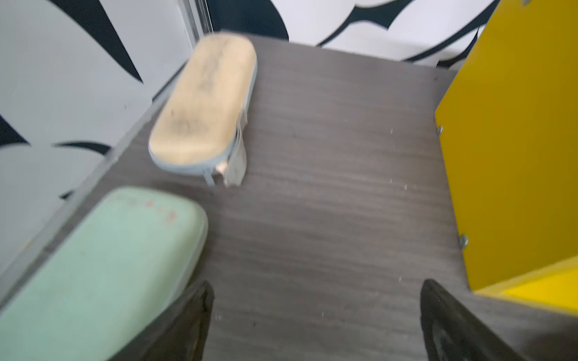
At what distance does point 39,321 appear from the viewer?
0.441ft

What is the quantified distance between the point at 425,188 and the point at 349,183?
3.06 inches

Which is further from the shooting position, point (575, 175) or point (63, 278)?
point (63, 278)

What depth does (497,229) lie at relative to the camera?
0.502 feet

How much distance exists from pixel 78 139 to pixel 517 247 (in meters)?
0.41

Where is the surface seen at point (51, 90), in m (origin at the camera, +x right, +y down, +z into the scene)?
(-0.229, -0.082, 0.246)

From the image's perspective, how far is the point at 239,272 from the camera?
0.605 ft

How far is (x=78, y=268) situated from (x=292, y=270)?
12.8 centimetres

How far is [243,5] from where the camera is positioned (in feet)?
1.24

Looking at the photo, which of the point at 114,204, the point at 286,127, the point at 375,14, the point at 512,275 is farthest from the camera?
the point at 375,14

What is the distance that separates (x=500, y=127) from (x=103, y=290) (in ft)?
0.92

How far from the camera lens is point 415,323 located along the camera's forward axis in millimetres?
163

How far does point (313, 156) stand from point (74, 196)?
270 mm

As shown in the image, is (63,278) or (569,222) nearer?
(569,222)

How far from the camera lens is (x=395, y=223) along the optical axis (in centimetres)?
20.2

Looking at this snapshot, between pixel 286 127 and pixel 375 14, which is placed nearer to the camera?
pixel 286 127

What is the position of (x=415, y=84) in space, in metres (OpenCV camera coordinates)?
(0.186, -0.132, 0.313)

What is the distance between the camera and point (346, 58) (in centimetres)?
34.4

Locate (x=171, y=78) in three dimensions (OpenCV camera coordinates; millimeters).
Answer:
(-193, -159, 396)

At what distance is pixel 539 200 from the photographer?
12.4 centimetres

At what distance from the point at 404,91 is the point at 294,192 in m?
0.22

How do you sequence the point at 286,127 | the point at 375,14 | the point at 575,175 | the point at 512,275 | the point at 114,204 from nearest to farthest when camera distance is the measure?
1. the point at 575,175
2. the point at 512,275
3. the point at 114,204
4. the point at 286,127
5. the point at 375,14

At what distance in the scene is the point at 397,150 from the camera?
0.25 m
